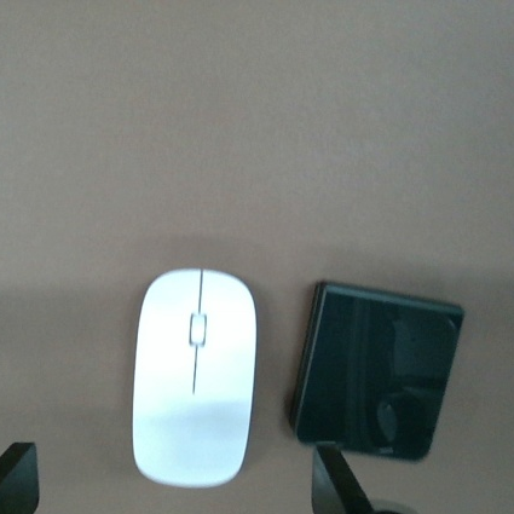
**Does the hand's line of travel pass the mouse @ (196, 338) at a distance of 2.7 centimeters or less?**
no

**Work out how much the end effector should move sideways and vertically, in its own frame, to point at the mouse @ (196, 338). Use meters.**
Go 0.007 meters to the right and 0.038 meters up.

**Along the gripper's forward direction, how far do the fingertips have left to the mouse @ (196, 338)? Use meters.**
It's 0.054 meters.

